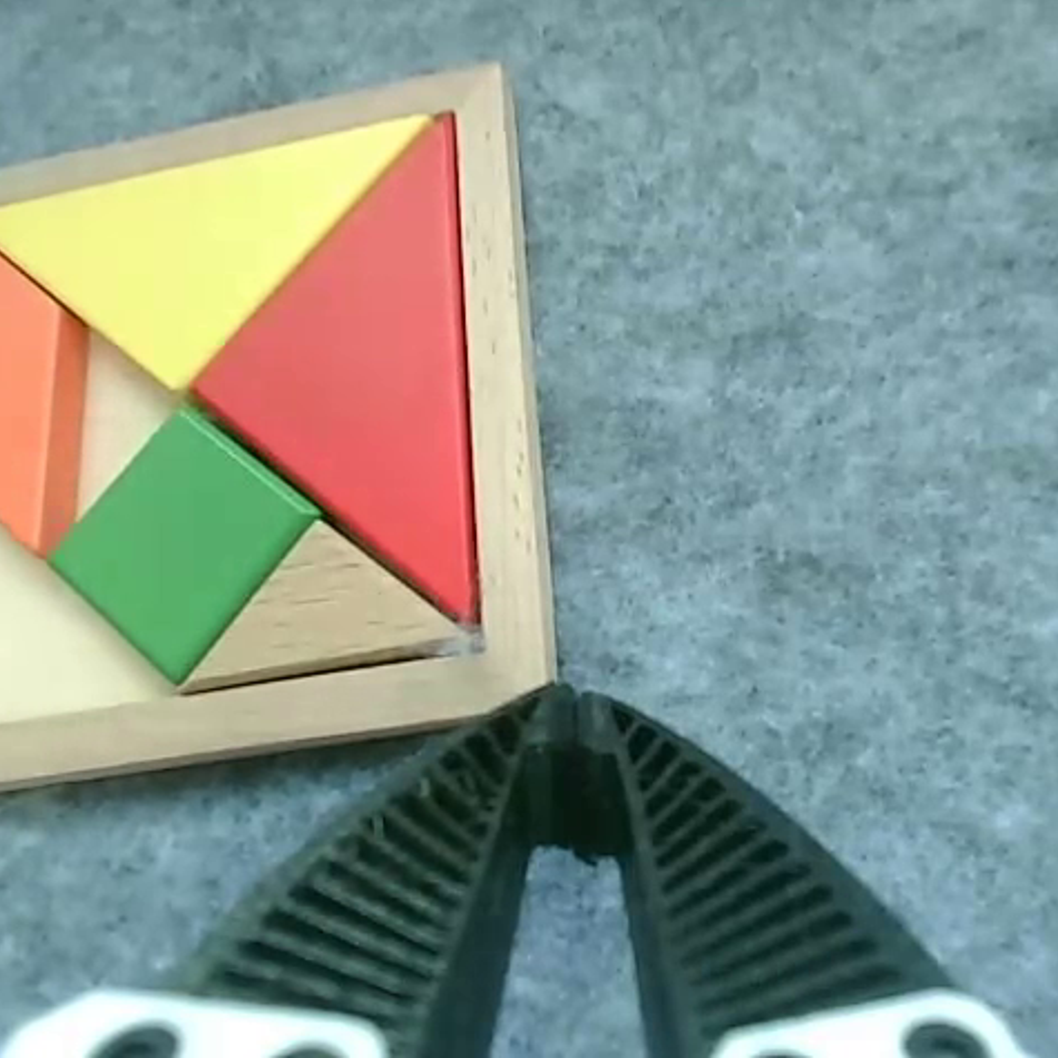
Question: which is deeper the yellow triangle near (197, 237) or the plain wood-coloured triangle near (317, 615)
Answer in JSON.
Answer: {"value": "yellow triangle"}

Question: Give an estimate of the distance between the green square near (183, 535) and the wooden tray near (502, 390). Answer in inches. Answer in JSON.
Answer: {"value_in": 2.2}

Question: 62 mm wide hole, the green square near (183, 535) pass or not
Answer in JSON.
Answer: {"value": true}

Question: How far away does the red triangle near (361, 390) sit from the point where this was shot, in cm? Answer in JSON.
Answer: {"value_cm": 16.3}

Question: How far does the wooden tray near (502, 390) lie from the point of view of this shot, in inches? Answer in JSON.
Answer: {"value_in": 6.3}

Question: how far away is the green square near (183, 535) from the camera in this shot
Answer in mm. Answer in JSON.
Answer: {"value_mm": 160}

